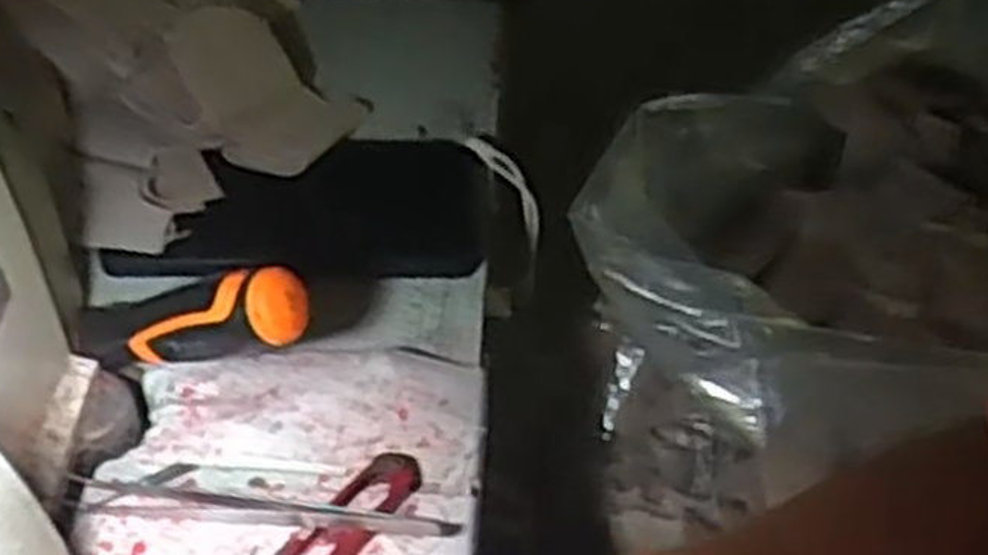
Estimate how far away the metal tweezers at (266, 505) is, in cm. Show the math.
Edge pixels: (70, 480), (463, 530)
Actual span parallel to the image plane ≈ 14.8 cm
Span in pixels = √((463 − 70)² + (530 − 480)²) = 396 px
Focal length ≈ 1220 px
Depth = focal length × actual span ÷ span in pixels = 1220 × 14.8 ÷ 396 = 45.6 cm
